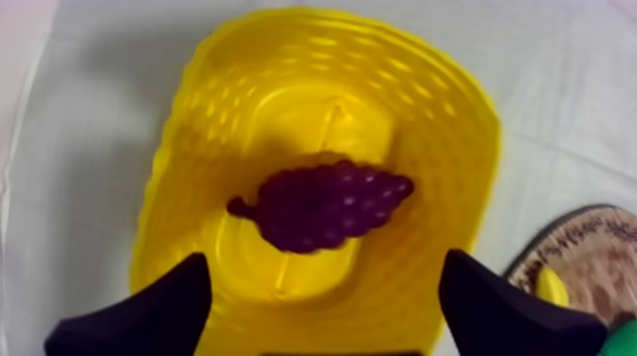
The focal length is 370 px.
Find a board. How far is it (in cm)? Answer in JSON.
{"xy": [588, 247], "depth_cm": 31.8}
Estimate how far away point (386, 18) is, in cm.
30.3
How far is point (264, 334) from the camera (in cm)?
26.8
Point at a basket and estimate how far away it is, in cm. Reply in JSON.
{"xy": [464, 123], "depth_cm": 22.8}
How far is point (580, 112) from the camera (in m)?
0.316
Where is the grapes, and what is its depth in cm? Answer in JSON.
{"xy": [322, 205], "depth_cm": 25.7}
